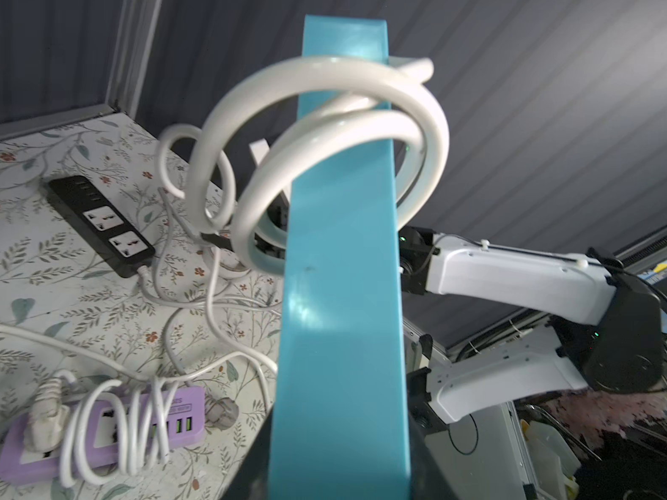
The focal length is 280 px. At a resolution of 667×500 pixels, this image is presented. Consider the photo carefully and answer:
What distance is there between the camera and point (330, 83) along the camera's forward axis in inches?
2.99

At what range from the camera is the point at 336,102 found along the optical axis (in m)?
0.080

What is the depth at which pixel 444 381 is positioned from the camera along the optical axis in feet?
1.387

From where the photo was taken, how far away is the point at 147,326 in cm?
39.7

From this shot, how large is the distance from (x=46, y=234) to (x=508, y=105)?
0.730 m

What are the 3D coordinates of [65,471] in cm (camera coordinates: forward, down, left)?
(24.8, 18.0, 23.2)

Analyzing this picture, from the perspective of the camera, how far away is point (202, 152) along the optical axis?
83 millimetres

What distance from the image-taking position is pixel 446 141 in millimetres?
90

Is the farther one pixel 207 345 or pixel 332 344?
pixel 207 345

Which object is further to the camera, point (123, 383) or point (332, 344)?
point (123, 383)

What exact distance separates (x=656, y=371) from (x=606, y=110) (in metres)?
0.399

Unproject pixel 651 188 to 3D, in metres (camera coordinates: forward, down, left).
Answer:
(0.511, -0.105, -0.579)

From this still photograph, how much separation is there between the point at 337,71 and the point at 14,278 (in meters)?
0.466

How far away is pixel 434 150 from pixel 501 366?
37.8 centimetres

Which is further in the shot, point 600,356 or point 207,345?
point 207,345

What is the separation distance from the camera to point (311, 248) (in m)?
0.078

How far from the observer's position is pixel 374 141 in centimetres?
8.8

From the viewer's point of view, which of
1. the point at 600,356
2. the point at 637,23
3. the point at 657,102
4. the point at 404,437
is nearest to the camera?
the point at 404,437

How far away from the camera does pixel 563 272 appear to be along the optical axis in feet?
0.983

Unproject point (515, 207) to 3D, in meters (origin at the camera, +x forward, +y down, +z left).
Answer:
(0.577, -0.081, -0.371)

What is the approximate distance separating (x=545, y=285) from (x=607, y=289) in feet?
0.169

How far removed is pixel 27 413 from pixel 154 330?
143 mm

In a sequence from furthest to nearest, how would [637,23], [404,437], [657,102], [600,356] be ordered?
1. [657,102]
2. [637,23]
3. [600,356]
4. [404,437]
